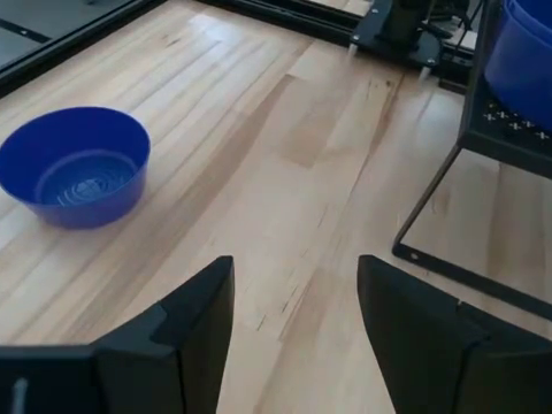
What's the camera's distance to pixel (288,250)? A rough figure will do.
13 in.
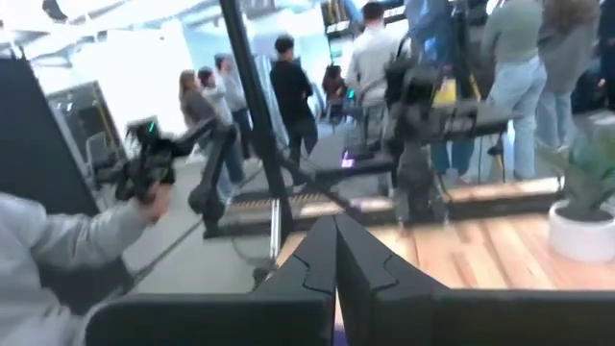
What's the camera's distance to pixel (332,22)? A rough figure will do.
176 in.
